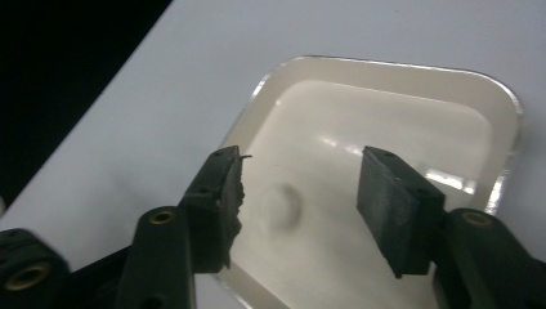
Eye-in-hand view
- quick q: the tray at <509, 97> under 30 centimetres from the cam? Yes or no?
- Yes
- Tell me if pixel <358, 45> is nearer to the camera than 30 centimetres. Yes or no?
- Yes
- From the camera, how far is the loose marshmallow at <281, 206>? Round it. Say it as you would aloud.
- Seventeen centimetres
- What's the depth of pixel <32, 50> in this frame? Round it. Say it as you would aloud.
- Sixty centimetres
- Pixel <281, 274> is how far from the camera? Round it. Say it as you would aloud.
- Fifteen centimetres
